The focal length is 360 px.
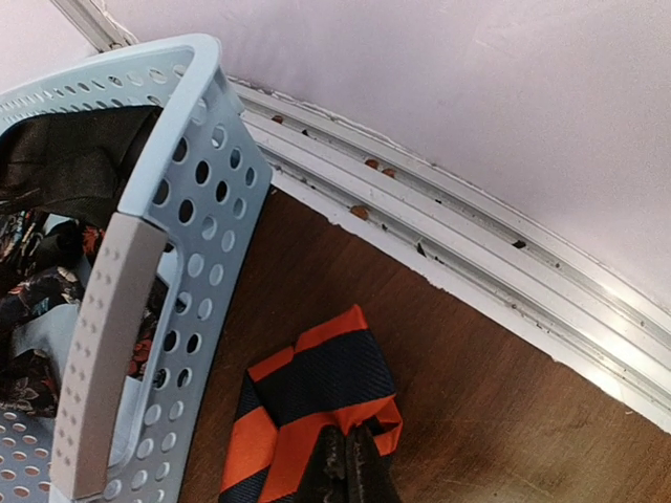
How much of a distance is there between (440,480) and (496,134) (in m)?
0.15

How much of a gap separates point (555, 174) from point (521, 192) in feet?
0.10

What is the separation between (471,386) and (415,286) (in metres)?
0.05

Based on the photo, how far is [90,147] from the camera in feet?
0.49

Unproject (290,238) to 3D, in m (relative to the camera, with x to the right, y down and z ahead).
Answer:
(-0.022, -0.005, 0.159)

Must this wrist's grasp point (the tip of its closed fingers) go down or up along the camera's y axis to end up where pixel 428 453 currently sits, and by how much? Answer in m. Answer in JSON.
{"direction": "down", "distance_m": 0.024}

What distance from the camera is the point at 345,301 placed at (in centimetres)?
14.5

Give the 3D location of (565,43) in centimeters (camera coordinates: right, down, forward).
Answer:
(7.1, -6.5, 8.4)

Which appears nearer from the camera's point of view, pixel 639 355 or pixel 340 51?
pixel 639 355

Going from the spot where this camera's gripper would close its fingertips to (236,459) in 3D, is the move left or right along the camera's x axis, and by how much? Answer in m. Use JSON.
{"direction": "left", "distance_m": 0.041}

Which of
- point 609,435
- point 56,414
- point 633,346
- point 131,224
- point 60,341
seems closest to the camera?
point 131,224

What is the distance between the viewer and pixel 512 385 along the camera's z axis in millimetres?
120

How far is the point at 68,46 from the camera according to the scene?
28.7cm

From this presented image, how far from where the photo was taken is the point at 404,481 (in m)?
0.12

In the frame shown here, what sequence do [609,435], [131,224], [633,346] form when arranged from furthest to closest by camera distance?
[633,346]
[609,435]
[131,224]

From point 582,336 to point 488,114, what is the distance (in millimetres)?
111

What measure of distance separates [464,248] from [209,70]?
0.13 m

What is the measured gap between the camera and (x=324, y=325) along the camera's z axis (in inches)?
5.32

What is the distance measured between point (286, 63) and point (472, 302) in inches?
7.15

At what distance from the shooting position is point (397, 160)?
0.700ft

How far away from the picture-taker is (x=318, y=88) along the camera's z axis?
21.6 cm

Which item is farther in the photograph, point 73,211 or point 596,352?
point 73,211

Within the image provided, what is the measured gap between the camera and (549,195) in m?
0.16

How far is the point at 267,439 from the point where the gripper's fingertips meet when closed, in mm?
38

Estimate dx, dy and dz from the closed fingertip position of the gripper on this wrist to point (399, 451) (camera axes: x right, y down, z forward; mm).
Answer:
(22, 24, 30)

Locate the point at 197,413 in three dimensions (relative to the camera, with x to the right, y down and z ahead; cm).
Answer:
(-6.5, 7.5, 14.2)

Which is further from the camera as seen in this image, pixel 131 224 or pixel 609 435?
pixel 609 435
